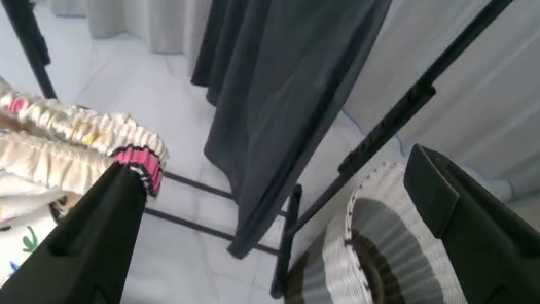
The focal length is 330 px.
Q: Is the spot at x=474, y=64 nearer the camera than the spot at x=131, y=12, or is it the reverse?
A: The spot at x=474, y=64
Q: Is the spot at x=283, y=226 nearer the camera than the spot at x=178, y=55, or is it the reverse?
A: The spot at x=283, y=226
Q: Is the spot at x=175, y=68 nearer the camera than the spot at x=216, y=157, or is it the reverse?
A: The spot at x=216, y=157
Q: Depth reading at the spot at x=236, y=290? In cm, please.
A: 100.8 cm
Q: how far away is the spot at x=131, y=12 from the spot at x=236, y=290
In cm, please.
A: 112.9 cm
